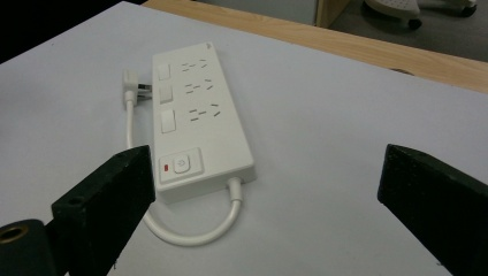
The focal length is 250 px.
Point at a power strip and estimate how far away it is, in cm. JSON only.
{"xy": [201, 152], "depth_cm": 22.4}
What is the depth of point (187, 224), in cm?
20.8
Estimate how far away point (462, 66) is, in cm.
32.8
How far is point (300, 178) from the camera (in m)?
0.225
